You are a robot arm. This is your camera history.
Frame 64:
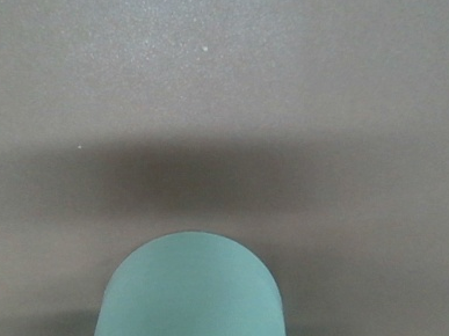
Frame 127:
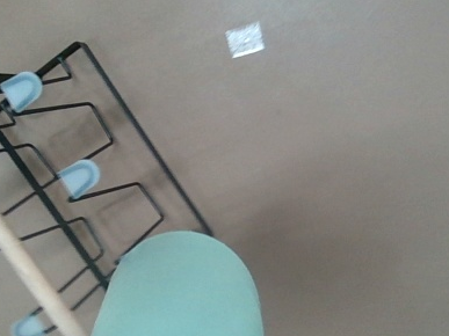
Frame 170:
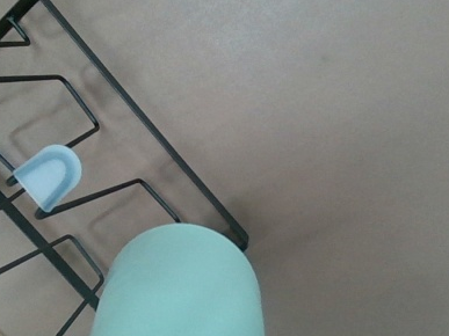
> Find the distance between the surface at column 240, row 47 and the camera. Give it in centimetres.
30.3cm
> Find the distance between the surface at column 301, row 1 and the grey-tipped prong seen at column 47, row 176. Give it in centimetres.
20.1cm
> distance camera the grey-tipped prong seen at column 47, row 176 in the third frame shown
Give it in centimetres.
17.3cm
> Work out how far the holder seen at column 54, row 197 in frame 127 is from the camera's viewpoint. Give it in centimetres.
46.1cm
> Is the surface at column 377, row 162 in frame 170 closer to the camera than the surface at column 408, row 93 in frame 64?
No
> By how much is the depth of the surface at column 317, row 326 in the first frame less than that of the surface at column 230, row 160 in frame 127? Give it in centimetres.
24.7cm
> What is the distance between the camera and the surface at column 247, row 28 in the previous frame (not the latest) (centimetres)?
40.7cm
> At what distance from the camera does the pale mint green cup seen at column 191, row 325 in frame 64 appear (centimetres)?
11.9cm
